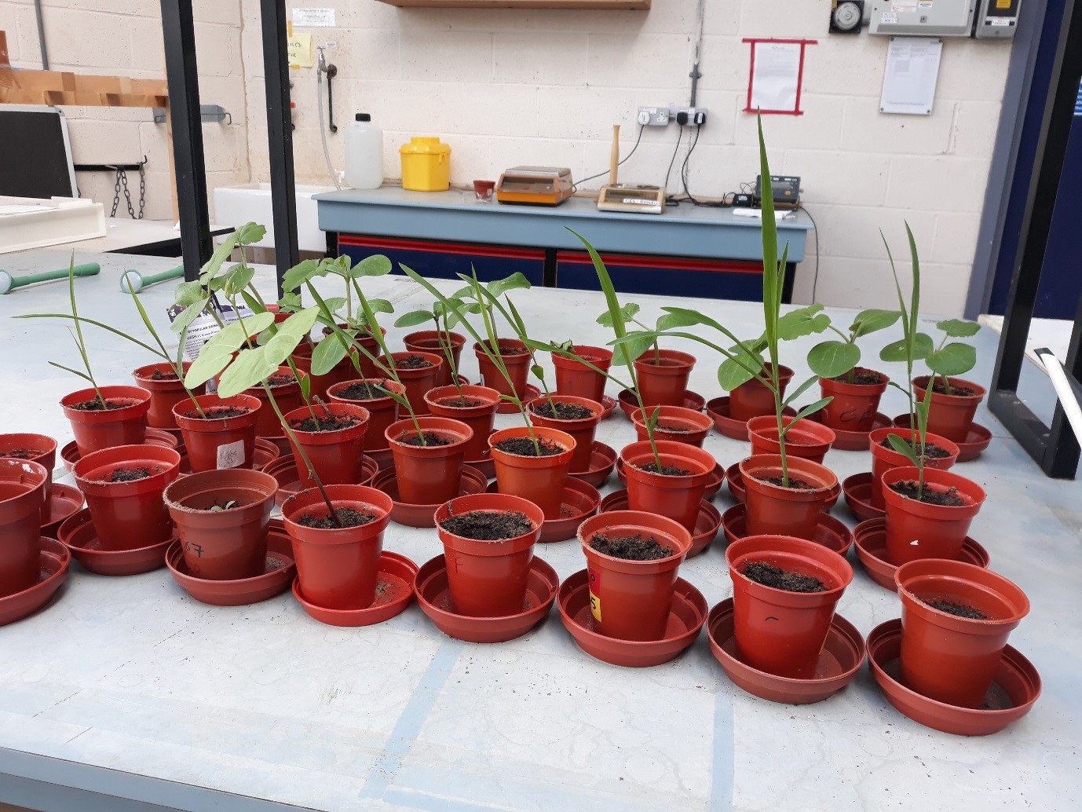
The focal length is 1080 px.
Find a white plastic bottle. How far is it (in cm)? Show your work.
Location: (363, 153)
Endpoints: (363, 113), (365, 188)
Size in pixels = √((365 - 363)² + (188 - 113)²) = 75 px
Real size ≈ 26.3 cm
Distance from the camera = focal length × real size / size in pixels = 1080 × 26.3 / 75 = 378.7 cm
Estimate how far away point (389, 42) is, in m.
3.797
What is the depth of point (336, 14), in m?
3.797
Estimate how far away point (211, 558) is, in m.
1.110
